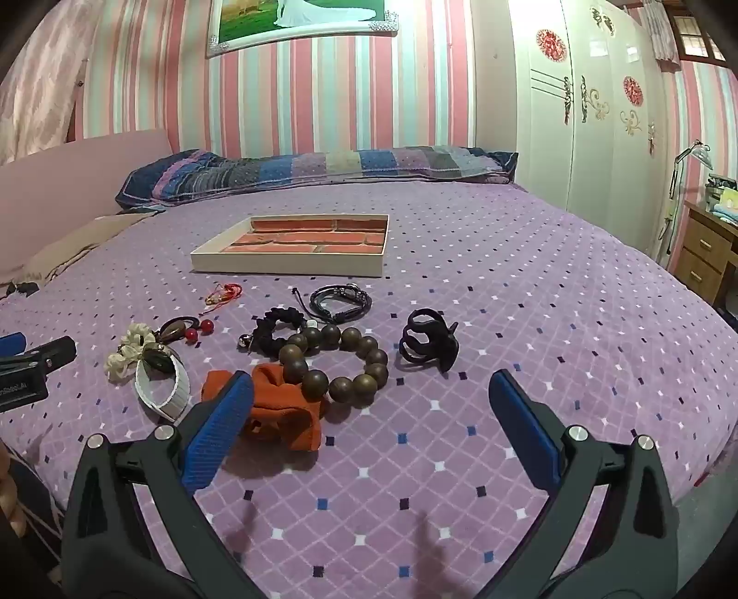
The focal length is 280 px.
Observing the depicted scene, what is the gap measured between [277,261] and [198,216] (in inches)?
27.23

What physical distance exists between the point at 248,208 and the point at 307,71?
1331 mm

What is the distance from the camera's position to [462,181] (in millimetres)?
1276

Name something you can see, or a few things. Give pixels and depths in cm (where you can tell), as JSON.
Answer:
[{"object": "shallow tray", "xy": [286, 267], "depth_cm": 41.0}, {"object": "black scrunchie", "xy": [267, 332], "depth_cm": 26.5}, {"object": "coiled dark cord bracelet", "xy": [341, 297]}, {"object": "white wardrobe", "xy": [595, 115]}, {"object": "big brown bead bracelet", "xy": [339, 363]}, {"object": "long patchwork pillow", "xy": [318, 173], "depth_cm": 121.4}]

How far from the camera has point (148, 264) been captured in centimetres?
49.3

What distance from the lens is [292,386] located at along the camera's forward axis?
0.17 meters

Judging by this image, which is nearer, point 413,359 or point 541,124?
point 413,359

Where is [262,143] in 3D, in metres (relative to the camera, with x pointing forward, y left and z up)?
(1.682, 0.730, 1.038)

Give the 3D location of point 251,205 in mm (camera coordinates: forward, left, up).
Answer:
(913, 410, 309)

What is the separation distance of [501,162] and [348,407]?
1.52 meters

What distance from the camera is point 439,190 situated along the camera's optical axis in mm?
1053

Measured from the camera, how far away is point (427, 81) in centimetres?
150.2

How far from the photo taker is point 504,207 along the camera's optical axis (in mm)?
804

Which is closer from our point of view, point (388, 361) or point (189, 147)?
point (388, 361)

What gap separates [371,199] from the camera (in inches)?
34.86

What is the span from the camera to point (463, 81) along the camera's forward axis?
1486 mm

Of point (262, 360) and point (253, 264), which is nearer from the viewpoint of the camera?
point (262, 360)

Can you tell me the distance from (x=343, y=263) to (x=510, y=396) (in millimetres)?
333
